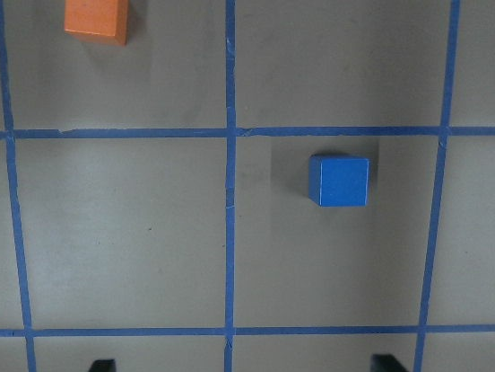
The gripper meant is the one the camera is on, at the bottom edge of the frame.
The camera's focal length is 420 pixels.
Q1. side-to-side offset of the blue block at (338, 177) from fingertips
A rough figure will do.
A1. right 12 centimeters

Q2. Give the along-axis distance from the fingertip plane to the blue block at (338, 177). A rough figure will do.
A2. 27 centimeters

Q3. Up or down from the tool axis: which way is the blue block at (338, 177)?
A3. up

